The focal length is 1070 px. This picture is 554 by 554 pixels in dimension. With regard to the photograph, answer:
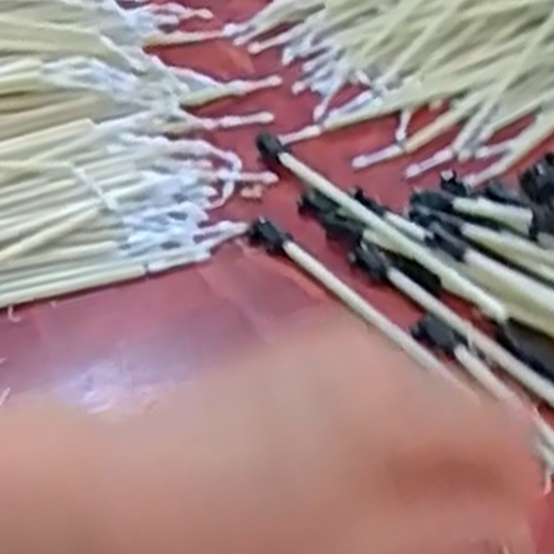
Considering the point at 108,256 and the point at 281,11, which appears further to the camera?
the point at 281,11

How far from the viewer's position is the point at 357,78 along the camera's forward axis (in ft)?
2.099

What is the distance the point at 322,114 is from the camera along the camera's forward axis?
623 millimetres

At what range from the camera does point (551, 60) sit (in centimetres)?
63.7

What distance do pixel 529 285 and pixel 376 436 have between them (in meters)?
0.224

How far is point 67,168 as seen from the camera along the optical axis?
54.0cm

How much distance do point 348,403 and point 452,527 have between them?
0.154ft

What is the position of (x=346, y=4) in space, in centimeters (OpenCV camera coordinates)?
(4.5, -17.8, 68.8)

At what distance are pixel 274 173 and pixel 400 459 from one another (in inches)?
12.62

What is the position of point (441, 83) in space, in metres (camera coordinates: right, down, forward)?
(0.099, -0.116, 0.630)

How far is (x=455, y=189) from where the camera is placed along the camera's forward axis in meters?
0.538

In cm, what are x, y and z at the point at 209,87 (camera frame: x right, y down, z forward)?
(-4.0, -11.4, 63.8)

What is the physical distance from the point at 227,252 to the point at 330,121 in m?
0.128

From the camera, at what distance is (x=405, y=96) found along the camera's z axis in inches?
24.66

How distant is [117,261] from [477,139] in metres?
0.215

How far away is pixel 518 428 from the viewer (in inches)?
11.34

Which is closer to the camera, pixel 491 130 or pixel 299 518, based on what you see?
pixel 299 518

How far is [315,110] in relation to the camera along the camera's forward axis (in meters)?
0.625

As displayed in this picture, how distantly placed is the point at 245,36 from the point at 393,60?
4.09 inches

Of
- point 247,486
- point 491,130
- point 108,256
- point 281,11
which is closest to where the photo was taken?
point 247,486

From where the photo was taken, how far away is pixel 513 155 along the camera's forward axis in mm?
583

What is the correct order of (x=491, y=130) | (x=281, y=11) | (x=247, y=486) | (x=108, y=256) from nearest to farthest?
(x=247, y=486)
(x=108, y=256)
(x=491, y=130)
(x=281, y=11)

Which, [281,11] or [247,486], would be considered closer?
[247,486]
